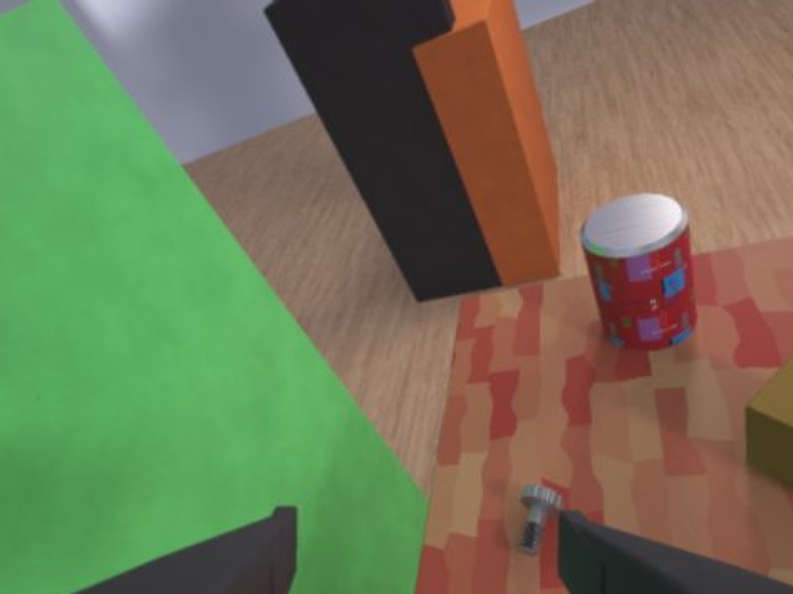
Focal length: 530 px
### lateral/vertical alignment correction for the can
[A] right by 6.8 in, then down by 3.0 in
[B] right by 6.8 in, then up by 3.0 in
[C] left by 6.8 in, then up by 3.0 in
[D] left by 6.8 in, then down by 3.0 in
[B] right by 6.8 in, then up by 3.0 in

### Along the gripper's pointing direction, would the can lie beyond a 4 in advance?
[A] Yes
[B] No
[A] Yes

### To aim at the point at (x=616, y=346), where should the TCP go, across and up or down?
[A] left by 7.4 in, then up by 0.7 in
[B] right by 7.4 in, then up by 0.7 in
[B] right by 7.4 in, then up by 0.7 in

